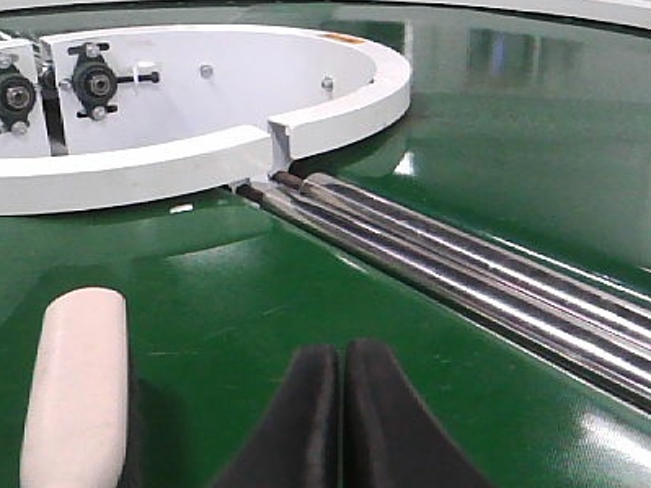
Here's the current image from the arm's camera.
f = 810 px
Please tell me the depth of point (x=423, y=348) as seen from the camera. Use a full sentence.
Point (x=423, y=348) is at a depth of 17.7 inches.
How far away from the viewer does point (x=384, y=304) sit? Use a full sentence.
Looking through the camera, point (x=384, y=304) is about 19.5 inches away.
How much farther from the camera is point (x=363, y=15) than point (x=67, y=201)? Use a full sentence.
The additional distance from the camera to point (x=363, y=15), beyond point (x=67, y=201), is 33.2 inches.
